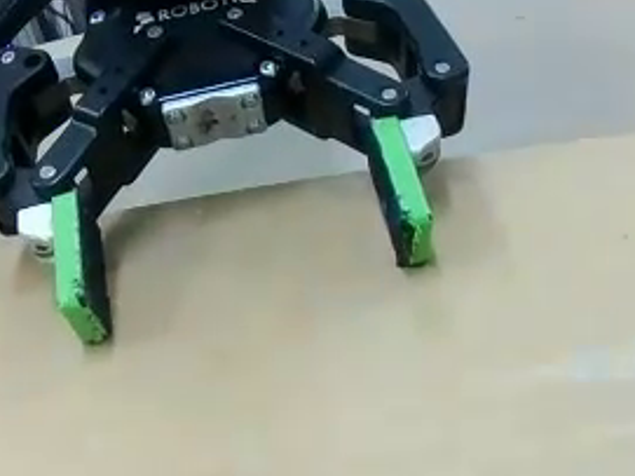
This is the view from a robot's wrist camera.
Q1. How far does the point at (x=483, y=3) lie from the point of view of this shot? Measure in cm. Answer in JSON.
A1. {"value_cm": 63.7}

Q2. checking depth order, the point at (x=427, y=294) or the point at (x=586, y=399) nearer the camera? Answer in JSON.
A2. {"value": "point at (x=586, y=399)"}

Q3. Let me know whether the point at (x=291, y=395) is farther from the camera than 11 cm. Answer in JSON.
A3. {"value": true}

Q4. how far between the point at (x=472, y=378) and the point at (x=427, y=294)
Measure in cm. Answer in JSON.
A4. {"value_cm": 4.0}

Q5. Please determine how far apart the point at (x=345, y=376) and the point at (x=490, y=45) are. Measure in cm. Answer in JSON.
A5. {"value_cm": 43.8}

